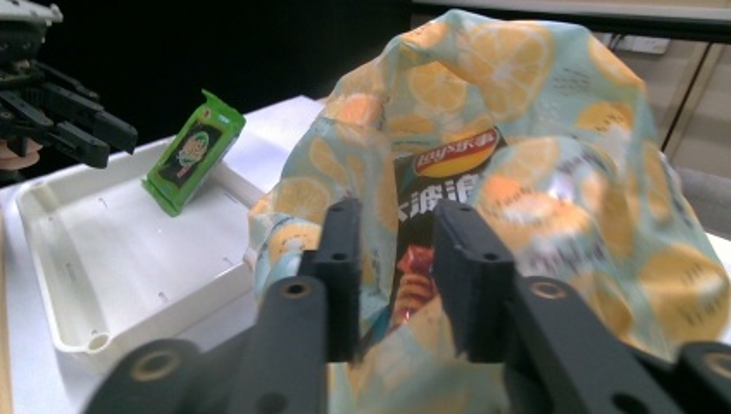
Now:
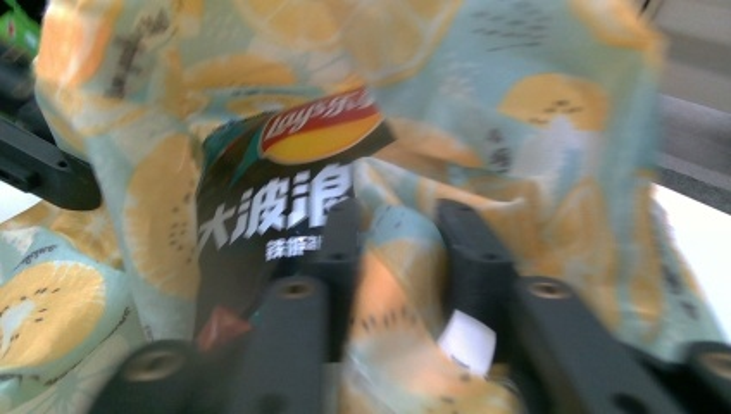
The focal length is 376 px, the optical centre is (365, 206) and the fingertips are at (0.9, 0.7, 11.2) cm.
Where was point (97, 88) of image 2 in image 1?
[375, 126]
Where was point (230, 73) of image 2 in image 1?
[402, 128]
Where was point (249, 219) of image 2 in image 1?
[420, 205]
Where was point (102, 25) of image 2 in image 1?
[378, 98]
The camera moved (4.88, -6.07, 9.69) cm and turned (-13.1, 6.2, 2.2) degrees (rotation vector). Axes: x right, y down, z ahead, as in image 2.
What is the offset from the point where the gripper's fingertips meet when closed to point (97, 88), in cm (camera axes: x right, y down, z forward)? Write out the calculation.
Same point in image 1: (375, 126)
Lens distortion: small
Without the rotation = (375, 126) rotated by (13.1, -6.2, -2.2) degrees = (328, 30)
Shift in x = 328 - 97 = 231 px
Pixels from centre = 328 - 365 = -37 px
Depth = (focal length * move right - pixels from centre * move ahead) / shift = (376 * 4.88 - (-37) * 9.69) / 231 = (1834.88 - (-358.53)) / 231 = 2193.41 / 231 = 9.5 cm
Right of the camera = (x - centre x) * depth / focal length = (97 - 365) * 9.5 / 376 = -6.8 cm
Down from the camera = (y - centre y) * depth / focal length = (88 - 206) * 9.5 / 376 = -3.0 cm
Offset = (right, down, depth) - fingertips = (-6.8, -3.0, 9.5) - (0.9, 0.7, 11.2) = (-7.7, -3.7, -1.7) cm
Between the fingers? no
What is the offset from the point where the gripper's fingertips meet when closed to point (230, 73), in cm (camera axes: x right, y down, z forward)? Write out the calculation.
Same point in image 1: (402, 128)
Lens distortion: small
Without the rotation = (402, 128) rotated by (13.1, -6.2, -2.2) degrees = (357, 32)
Shift in x = 357 - 230 = 127 px
Pixels from centre = 357 - 365 = -8 px
Depth = (focal length * move right - pixels from centre * move ahead) / shift = (376 * 4.88 - (-8) * 9.69) / 127 = (1834.88 - (-77.52)) / 127 = 1912.4 / 127 = 15.1 cm
Right of the camera = (x - centre x) * depth / focal length = (230 - 365) * 15.1 / 376 = -5.4 cm
Down from the camera = (y - centre y) * depth / focal length = (73 - 206) * 15.1 / 376 = -5.3 cm
Offset = (right, down, depth) - fingertips = (-5.4, -5.3, 15.1) - (0.9, 0.7, 11.2) = (-6.3, -6.0, 3.9) cm
Between the fingers? no
